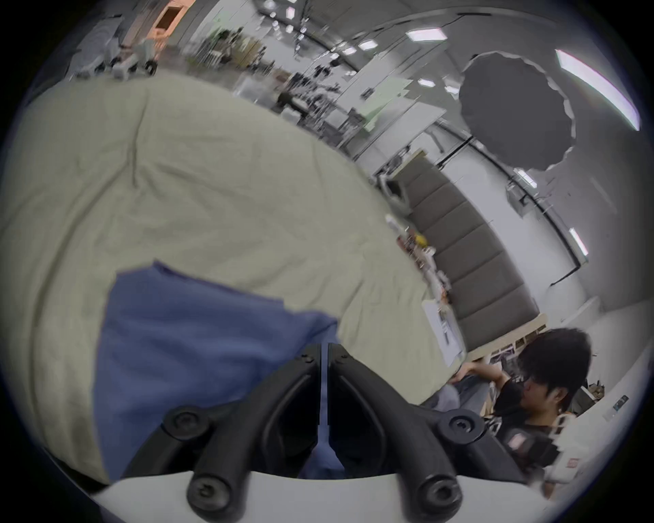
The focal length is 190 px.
the point at (318, 311) camera range: 24.5 centimeters
the point at (422, 385) depth value: 30.2 centimeters
less depth (the point at (338, 295) vs the point at (224, 256)): the point at (224, 256)
range to the point at (372, 164): 283.8 centimeters
the point at (474, 320) vs the point at (426, 248) nearer: the point at (474, 320)
the point at (422, 385) ↔ the point at (318, 311) distance: 27.6 centimeters
